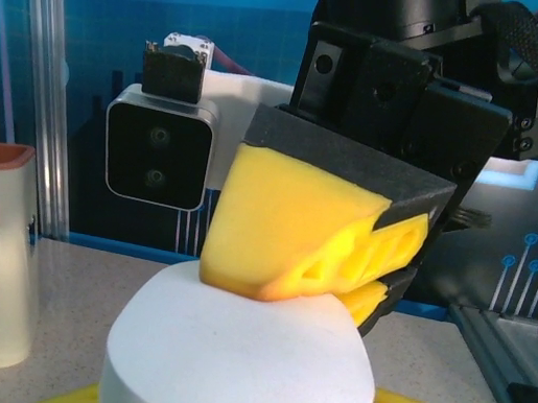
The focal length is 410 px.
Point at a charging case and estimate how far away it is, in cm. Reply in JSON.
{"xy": [234, 397], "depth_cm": 5.0}
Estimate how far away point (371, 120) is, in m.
0.122
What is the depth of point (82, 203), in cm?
78.5
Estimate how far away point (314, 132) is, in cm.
10.7
